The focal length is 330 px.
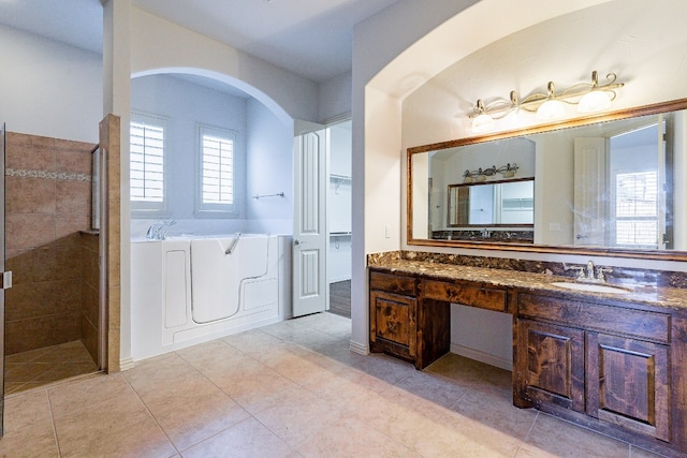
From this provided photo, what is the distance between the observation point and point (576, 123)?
223 cm

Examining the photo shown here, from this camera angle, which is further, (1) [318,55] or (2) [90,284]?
(1) [318,55]

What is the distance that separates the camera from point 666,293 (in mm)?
1767

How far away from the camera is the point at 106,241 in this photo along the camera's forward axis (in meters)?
2.55

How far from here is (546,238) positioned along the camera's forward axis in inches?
94.0

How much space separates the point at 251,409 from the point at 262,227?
108 inches

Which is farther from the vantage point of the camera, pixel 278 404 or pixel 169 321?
pixel 169 321

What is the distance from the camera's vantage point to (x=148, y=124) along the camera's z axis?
3.90 m

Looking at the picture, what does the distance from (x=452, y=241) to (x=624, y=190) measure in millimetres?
1195

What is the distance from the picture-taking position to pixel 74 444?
1726 mm

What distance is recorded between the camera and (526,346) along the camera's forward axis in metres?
2.02

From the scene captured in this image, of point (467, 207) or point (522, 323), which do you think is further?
point (467, 207)

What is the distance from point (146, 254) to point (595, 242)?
3.37 meters

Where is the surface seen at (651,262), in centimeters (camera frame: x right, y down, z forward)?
(183, 20, 198)

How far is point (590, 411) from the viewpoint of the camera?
1805 mm

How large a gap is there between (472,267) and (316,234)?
1.99 m

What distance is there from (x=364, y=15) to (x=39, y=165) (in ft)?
10.6

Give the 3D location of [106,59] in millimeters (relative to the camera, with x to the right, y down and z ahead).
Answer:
(-1881, -1348, 2641)

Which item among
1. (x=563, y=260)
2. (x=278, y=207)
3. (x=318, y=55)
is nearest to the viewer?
(x=563, y=260)

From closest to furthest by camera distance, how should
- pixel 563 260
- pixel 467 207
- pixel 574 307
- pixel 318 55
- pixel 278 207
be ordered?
1. pixel 574 307
2. pixel 563 260
3. pixel 467 207
4. pixel 318 55
5. pixel 278 207

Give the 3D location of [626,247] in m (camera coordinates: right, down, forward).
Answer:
(1.76, 0.11, 2.07)

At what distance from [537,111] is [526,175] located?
461mm

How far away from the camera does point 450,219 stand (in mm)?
2932
